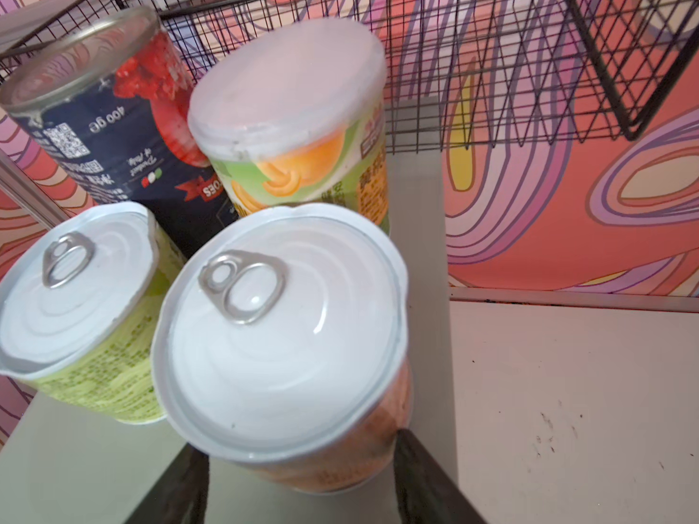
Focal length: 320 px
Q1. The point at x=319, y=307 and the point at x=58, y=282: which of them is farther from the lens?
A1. The point at x=58, y=282

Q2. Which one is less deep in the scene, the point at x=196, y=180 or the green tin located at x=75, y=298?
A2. The green tin located at x=75, y=298

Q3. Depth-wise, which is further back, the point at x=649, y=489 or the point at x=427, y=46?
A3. The point at x=649, y=489

